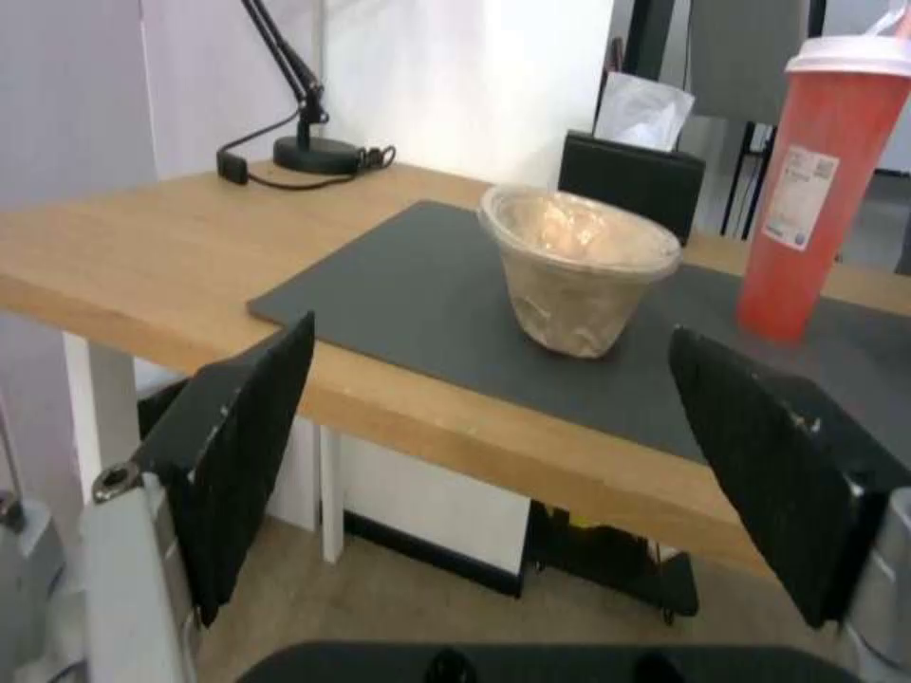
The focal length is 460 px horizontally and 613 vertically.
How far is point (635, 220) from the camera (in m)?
0.41
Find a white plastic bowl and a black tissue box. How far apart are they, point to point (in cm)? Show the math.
White plastic bowl: pixel (593, 281), depth ≈ 27.2 cm
Black tissue box: pixel (653, 183), depth ≈ 66.0 cm
Gap across the image ≈ 25.3 cm
Depth gap = 66.0 − 27.2 = 38.8 cm
Straight-line distance = √(gap across the image² + depth gap²) = √(25.3² + 38.8²) = 46.3 cm
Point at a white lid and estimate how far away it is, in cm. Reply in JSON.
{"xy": [833, 53], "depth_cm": 34.6}
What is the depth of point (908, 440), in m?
0.31
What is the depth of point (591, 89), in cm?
79.5
